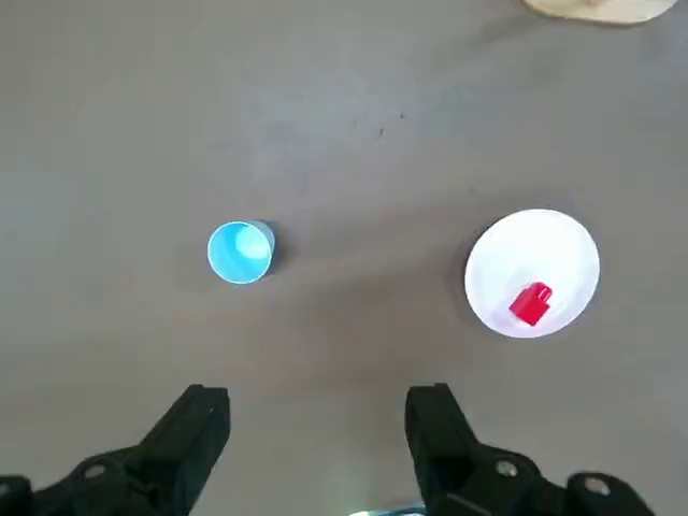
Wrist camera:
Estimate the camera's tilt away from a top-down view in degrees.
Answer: 13 degrees.
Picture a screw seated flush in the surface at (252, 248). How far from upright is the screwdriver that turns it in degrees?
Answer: 3 degrees.
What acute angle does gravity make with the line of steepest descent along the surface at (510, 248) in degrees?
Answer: 89 degrees.
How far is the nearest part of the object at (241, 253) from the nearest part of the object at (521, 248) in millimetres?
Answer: 258 millimeters.
